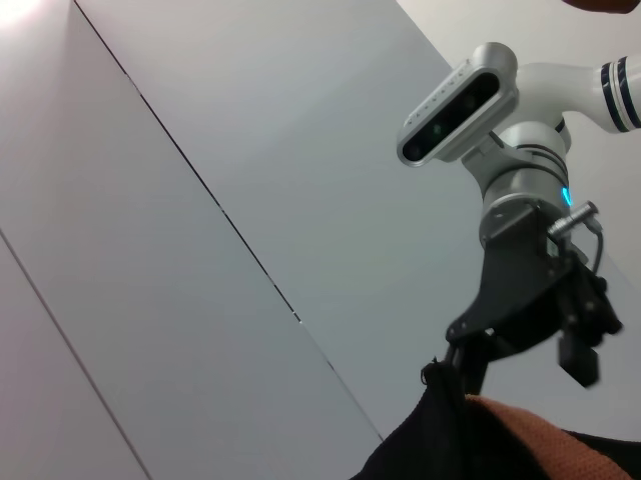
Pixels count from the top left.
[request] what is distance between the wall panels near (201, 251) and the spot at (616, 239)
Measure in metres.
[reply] Roughly 0.980 m.
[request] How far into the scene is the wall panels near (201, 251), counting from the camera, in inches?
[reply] It's about 31.0 in away.
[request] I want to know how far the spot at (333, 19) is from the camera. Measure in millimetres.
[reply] Roughly 870 mm from the viewpoint.
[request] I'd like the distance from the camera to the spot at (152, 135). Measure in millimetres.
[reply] 870 mm from the camera.
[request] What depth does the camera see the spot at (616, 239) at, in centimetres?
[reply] Maybe 134.6 cm.
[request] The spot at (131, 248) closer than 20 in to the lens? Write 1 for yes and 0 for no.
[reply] 0
